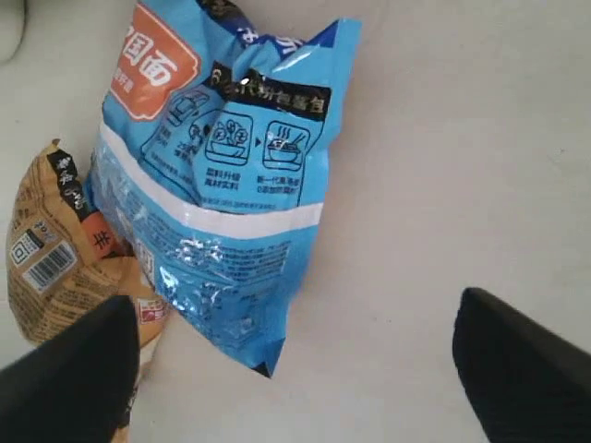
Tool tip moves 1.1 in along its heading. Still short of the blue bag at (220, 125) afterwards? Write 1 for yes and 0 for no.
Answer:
1
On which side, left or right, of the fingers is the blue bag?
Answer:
left
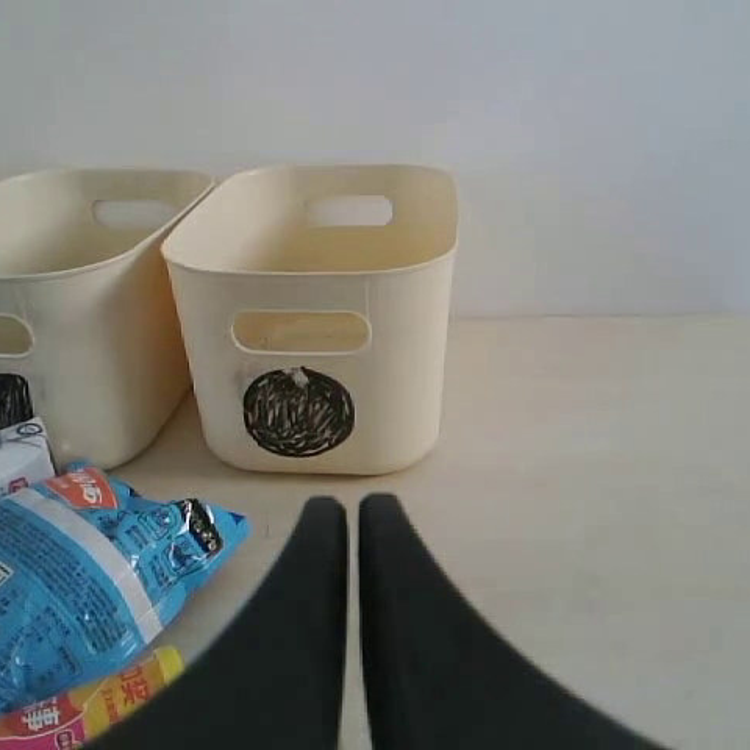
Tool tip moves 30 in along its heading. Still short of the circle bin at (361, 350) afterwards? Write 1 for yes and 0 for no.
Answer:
0
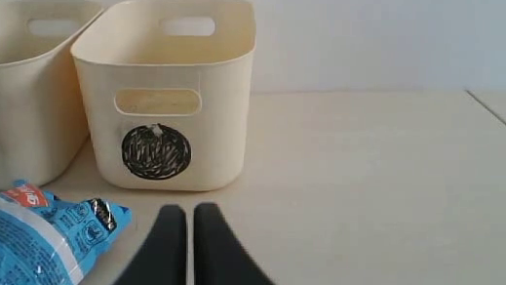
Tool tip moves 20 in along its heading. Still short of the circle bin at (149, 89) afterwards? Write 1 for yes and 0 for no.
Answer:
0
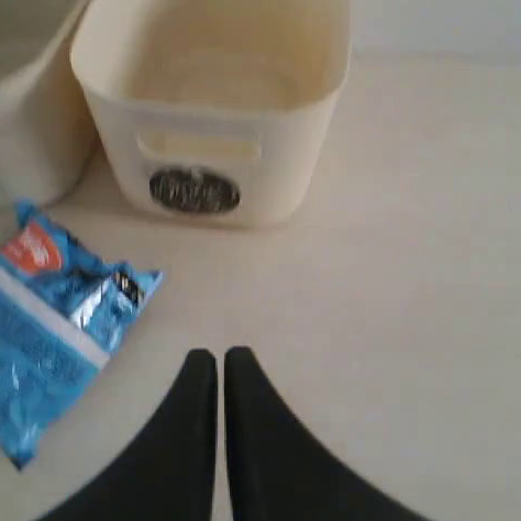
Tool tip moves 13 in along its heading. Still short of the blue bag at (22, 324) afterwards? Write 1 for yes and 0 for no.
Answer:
0
